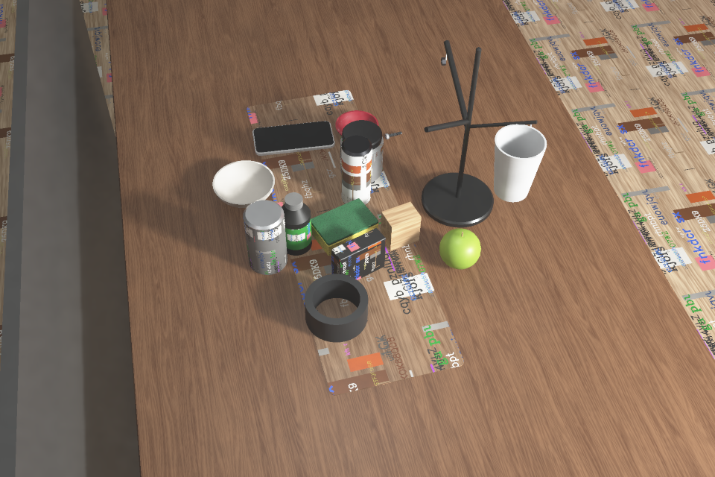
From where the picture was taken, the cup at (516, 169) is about 1.37 m away.
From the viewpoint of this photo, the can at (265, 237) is 1.40 m away.
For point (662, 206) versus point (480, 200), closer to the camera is point (480, 200).
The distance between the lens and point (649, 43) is 3.03 m.
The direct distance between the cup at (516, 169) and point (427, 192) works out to 0.25 m.
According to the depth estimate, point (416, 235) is 1.51 m from the camera.
